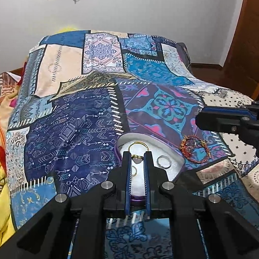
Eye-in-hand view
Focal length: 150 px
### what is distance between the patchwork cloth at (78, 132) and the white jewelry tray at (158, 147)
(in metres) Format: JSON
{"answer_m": 0.132}

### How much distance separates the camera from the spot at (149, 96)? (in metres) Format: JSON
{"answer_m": 0.311}

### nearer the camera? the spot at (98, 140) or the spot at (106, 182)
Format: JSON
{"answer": "spot at (106, 182)"}

